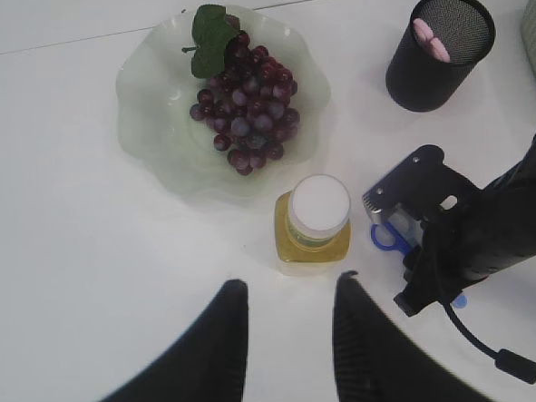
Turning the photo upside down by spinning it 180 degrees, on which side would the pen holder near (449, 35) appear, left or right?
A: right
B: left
B: left
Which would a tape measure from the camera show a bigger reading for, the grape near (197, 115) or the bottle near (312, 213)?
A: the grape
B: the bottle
A: the grape
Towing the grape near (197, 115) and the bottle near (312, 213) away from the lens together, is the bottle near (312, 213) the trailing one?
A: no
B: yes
B: yes
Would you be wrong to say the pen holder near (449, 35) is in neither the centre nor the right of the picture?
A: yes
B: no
A: yes
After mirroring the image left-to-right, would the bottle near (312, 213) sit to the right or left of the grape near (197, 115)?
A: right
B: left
B: left
